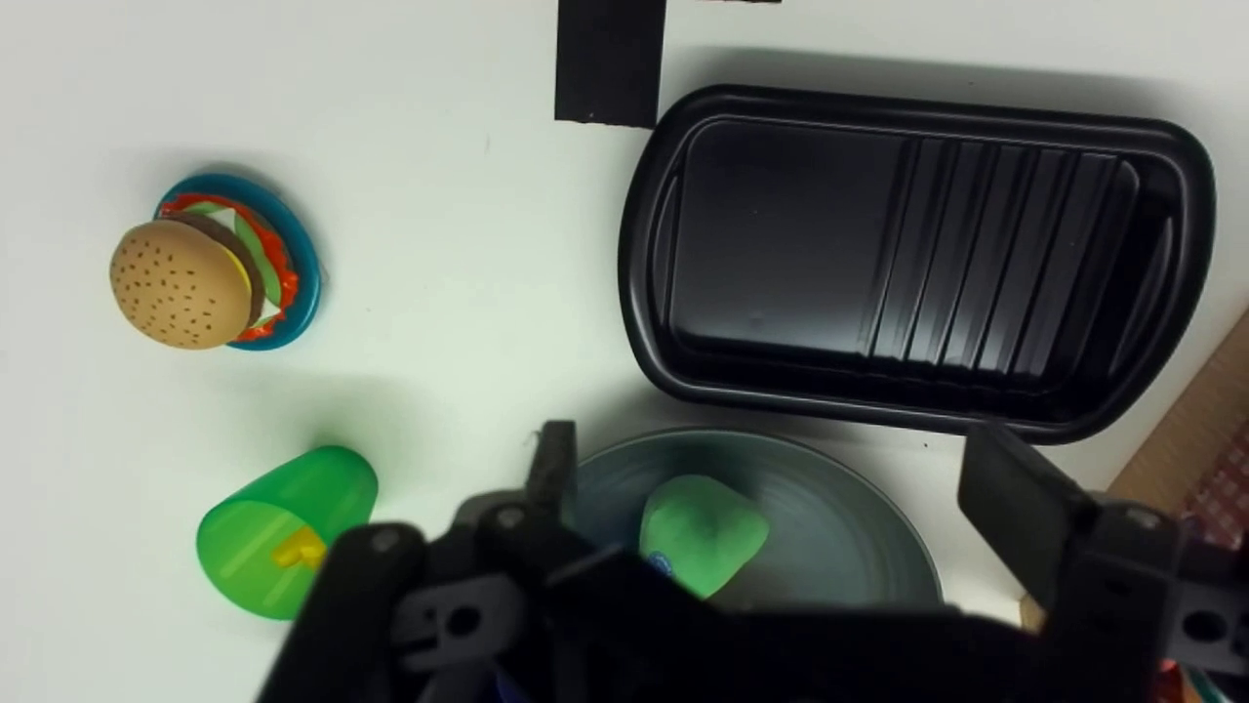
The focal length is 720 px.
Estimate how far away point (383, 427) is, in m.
0.434
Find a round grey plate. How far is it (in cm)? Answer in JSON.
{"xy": [840, 532], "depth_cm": 41.0}
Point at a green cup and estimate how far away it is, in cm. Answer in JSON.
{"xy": [284, 536], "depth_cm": 41.9}
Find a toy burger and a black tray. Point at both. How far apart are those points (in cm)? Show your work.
Toy burger: at (195, 273), depth ≈ 33.9 cm
Black tray: at (781, 234), depth ≈ 35.4 cm
Gap across the image ≈ 28.1 cm
Depth gap = 35.4 - 33.9 = 1.5 cm
Straight-line distance = √(gap across the image² + depth gap²) = √(28.1² + 1.5²) = 28.1 cm
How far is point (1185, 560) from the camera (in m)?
0.110
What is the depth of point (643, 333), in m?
0.354
